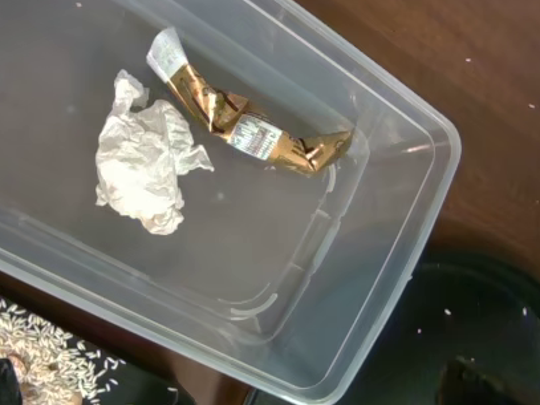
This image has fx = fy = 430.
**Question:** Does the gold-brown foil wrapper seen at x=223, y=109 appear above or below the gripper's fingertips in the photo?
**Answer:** above

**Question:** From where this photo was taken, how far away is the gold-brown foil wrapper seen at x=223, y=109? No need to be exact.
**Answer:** 0.29m

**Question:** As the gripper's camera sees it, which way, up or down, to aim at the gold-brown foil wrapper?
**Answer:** up

